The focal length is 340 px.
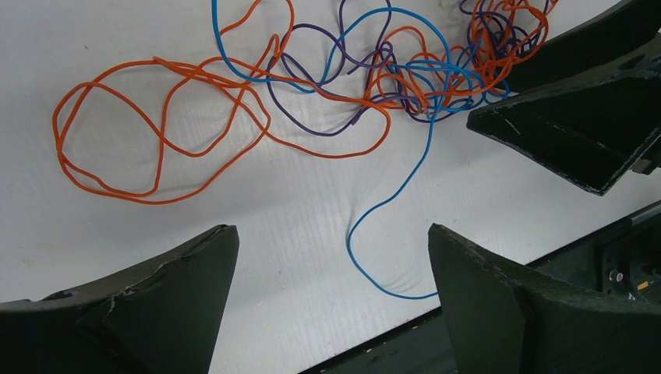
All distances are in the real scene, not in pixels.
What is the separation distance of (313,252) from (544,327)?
0.183m

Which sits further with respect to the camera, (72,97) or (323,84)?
(323,84)

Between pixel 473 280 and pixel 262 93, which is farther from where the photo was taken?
pixel 262 93

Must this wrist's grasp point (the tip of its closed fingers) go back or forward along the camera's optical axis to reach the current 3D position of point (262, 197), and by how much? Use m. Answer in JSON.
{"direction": "forward", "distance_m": 0.071}

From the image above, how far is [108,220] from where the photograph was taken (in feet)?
0.631

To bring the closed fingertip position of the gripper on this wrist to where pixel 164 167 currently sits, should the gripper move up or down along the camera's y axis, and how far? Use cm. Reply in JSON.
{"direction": "up", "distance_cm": 3.1}

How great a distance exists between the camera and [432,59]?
245 millimetres

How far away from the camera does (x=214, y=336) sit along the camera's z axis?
0.124 meters

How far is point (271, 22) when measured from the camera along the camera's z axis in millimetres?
204

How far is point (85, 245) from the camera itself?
0.191 m

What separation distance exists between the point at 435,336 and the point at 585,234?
0.643ft

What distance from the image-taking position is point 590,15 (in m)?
0.295

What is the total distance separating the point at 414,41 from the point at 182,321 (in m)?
0.224

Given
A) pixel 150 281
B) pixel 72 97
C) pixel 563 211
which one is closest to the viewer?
pixel 150 281

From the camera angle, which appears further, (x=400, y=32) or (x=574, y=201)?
(x=574, y=201)

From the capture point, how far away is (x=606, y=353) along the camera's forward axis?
0.054 meters

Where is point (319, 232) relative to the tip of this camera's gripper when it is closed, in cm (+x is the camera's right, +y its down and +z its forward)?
(-0.9, 1.2, 9.0)

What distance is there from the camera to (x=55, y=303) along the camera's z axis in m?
0.060

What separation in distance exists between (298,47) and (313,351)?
8.46 inches

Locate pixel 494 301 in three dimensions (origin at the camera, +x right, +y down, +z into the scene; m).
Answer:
(0.042, 0.029, 0.088)

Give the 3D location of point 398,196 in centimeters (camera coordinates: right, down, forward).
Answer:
(4.9, 0.6, 25.7)

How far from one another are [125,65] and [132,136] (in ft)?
0.124

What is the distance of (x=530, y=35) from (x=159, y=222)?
0.966 ft

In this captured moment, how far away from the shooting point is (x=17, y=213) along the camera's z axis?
0.177m

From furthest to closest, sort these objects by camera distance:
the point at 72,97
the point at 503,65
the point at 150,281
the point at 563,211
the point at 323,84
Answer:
the point at 563,211
the point at 503,65
the point at 323,84
the point at 72,97
the point at 150,281

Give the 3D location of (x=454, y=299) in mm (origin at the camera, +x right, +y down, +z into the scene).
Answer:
(42, 39, 118)

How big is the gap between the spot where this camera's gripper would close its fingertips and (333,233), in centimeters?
9.5
